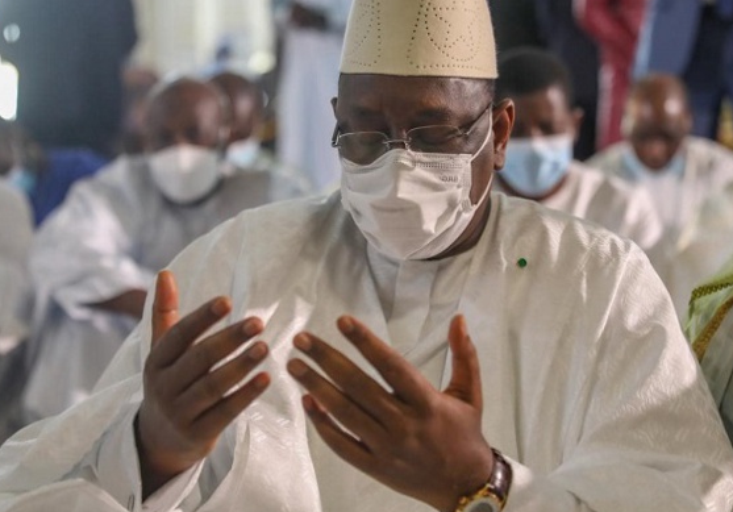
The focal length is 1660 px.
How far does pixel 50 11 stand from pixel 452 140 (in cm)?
637

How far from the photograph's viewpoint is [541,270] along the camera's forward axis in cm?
313

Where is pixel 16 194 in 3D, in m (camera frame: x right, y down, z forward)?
(-1.38, -0.24, 6.55)

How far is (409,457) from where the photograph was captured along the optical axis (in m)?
2.45

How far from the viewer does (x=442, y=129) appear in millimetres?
3040

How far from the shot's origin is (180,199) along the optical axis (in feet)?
20.7

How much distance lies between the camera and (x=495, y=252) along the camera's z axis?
10.5 ft

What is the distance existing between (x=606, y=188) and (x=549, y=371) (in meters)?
2.86

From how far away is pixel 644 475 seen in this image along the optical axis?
2752 millimetres

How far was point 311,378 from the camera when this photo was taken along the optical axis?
242 cm

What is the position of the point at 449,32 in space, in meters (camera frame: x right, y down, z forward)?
(0.16, -0.42, 3.12)

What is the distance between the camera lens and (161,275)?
8.71ft

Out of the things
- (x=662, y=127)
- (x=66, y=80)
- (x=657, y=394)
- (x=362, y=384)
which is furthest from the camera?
(x=66, y=80)

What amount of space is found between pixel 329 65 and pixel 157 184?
3.28 meters

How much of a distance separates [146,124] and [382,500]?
3.81 metres

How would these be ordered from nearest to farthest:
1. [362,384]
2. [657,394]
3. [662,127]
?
[362,384]
[657,394]
[662,127]

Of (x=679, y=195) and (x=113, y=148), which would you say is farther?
(x=113, y=148)

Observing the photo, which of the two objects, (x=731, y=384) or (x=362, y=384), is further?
(x=731, y=384)

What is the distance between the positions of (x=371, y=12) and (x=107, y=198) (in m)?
3.31

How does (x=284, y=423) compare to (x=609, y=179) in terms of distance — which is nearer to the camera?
(x=284, y=423)

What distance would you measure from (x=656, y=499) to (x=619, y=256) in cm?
54

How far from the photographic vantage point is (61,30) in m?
9.04

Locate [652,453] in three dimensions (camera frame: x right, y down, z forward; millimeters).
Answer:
(485, 335, 2820)
